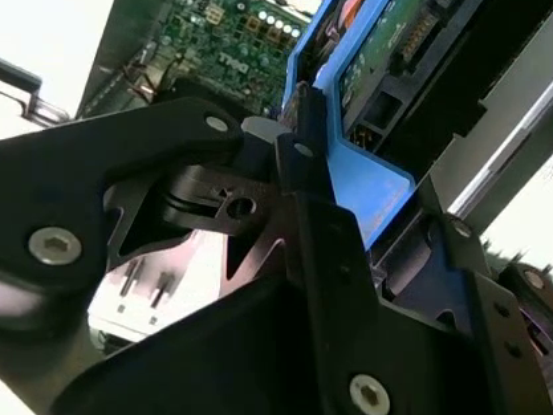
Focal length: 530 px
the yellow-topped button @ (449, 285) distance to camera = Not visible
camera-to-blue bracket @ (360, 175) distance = 13.4 centimetres
